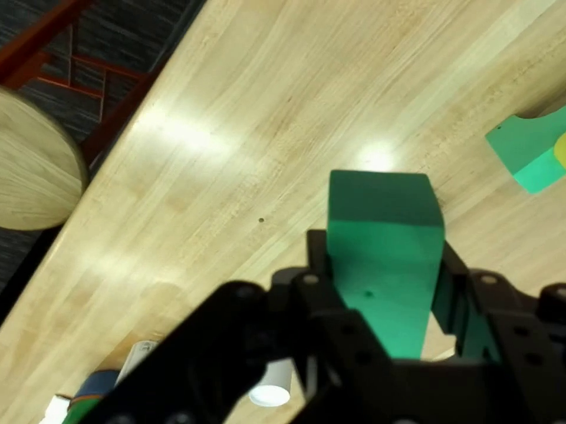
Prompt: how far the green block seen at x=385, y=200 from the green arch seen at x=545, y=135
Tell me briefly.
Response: Looks like 31.8 cm.

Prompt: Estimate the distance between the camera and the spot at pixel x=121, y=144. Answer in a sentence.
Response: Its depth is about 47.1 cm.

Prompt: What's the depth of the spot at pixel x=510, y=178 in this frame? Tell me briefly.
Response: Close to 48.6 cm.

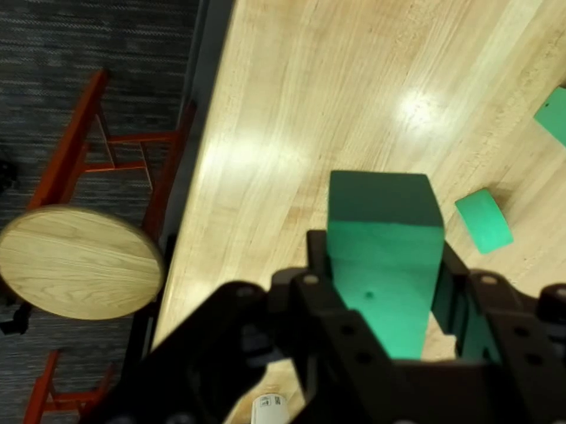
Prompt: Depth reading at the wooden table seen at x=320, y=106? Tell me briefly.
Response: Estimated at 39.2 cm.

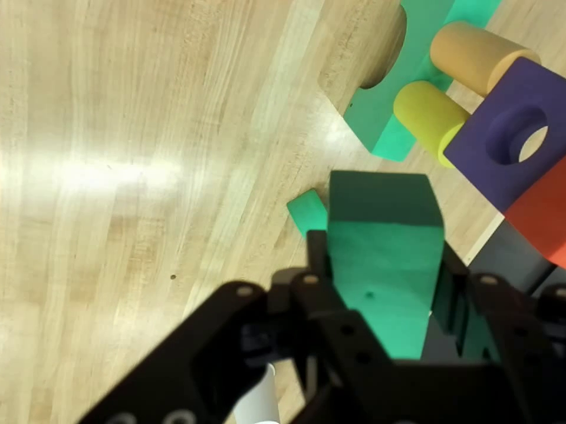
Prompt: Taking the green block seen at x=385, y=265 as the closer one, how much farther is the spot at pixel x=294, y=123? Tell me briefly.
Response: Approximately 28.5 cm.

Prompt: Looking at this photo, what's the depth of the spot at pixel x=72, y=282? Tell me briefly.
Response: Depth: 48.6 cm.

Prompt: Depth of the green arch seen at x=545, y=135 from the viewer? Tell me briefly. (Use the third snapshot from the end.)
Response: 38.8 cm.

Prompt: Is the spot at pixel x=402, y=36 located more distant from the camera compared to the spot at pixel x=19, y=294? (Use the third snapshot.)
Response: no

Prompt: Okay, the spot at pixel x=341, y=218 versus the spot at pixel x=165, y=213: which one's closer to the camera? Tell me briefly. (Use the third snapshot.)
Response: The spot at pixel x=341, y=218.

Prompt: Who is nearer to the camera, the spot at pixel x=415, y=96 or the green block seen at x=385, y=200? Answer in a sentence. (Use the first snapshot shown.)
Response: That would be the green block seen at x=385, y=200.

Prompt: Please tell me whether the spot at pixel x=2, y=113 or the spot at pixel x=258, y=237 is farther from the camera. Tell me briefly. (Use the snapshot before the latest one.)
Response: The spot at pixel x=2, y=113, I'd say.

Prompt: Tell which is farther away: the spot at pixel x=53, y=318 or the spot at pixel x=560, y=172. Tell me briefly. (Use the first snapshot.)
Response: Looks like the spot at pixel x=53, y=318.

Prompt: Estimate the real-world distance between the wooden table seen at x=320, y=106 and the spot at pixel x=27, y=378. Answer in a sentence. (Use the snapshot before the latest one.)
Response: They're about 256.7 cm apart.

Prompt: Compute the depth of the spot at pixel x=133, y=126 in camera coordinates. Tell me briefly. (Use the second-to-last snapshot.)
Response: Maybe 146.9 cm.

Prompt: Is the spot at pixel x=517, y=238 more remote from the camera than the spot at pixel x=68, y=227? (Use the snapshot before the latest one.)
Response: no

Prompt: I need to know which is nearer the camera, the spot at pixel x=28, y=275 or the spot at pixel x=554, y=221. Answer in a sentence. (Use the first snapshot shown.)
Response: The spot at pixel x=554, y=221 is in front.

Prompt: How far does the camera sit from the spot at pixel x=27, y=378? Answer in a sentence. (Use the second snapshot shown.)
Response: That's 232.6 cm.

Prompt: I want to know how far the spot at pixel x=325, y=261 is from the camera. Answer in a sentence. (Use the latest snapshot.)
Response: Its depth is about 14.0 cm.

